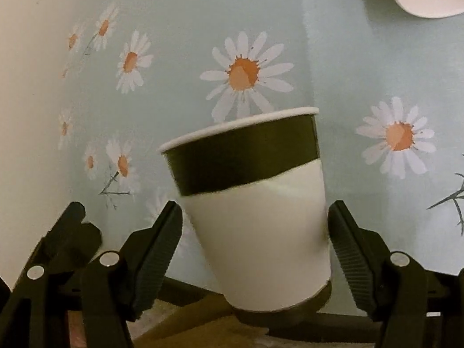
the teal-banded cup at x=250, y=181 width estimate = 5.2 cm
